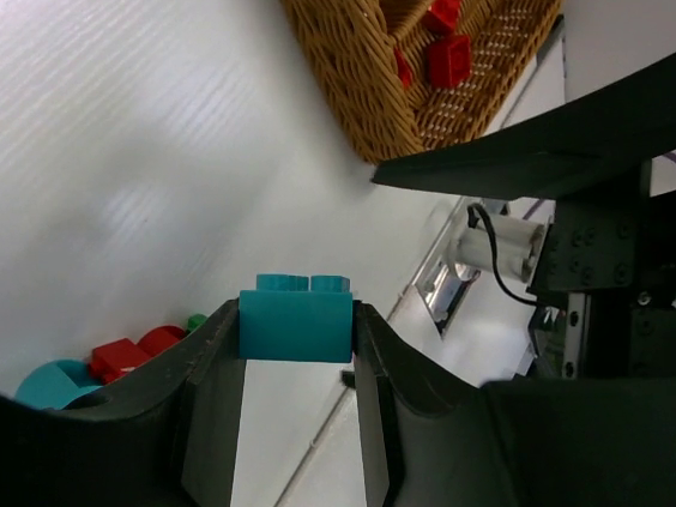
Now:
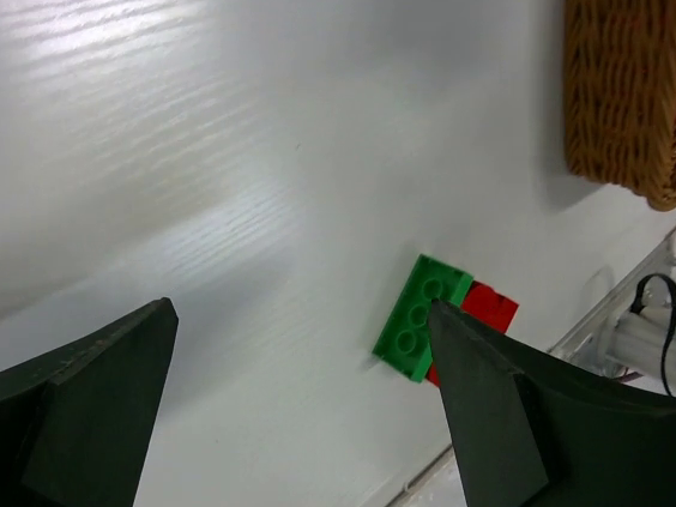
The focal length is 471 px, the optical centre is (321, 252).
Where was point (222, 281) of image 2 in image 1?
hidden
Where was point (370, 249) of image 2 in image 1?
hidden
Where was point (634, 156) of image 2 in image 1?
[389, 134]
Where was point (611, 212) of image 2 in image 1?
hidden
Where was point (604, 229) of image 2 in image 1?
hidden
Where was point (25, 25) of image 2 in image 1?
out of view
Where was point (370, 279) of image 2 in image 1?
hidden
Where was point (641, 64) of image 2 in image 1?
[360, 63]
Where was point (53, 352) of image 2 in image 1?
on the gripper
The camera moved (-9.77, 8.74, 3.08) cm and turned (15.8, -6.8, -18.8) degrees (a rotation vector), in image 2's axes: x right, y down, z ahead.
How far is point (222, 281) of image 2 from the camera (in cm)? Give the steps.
In image 1: hidden, so can't triangulate
Estimated depth ≈ 19.5 cm
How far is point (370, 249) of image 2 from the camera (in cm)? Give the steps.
In image 1: hidden, so can't triangulate
Estimated depth ≈ 24.0 cm
